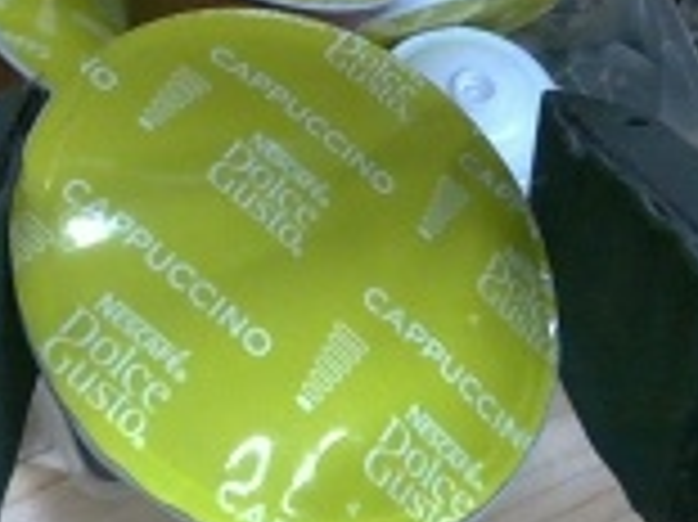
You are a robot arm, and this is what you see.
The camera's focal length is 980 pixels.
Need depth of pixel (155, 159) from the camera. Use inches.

Approx. 3.0 in.

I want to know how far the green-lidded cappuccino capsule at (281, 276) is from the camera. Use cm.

Approx. 7.5 cm.

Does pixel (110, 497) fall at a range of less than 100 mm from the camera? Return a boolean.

False

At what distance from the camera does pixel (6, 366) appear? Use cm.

Approx. 7.5 cm.

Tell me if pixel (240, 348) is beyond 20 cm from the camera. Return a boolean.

False

